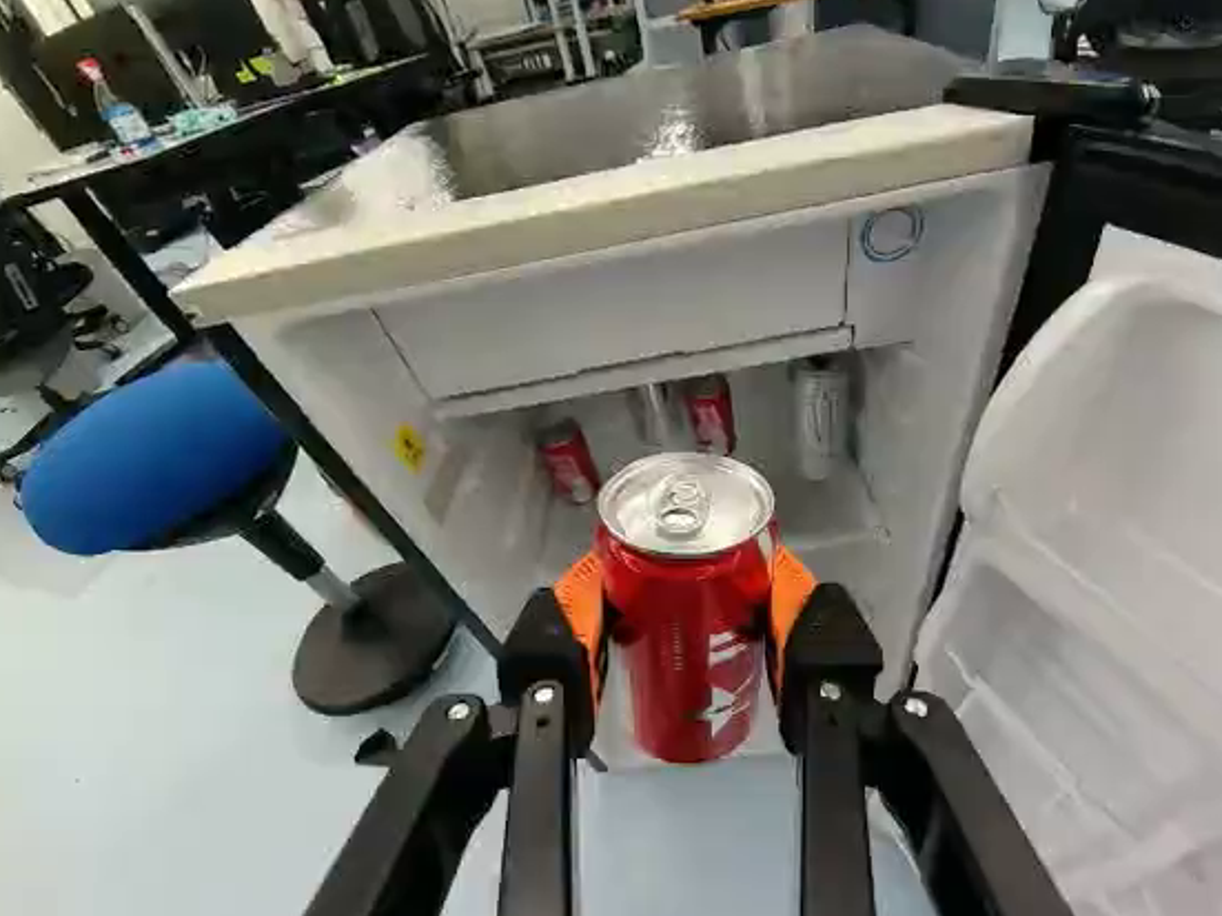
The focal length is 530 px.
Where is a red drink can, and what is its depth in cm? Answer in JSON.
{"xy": [688, 533], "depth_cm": 17.0}
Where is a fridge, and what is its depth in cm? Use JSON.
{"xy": [1092, 511], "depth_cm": 25.3}
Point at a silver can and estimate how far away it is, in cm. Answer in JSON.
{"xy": [821, 380], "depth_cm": 55.8}
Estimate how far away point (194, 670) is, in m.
1.119
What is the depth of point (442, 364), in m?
0.399
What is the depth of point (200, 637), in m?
1.183
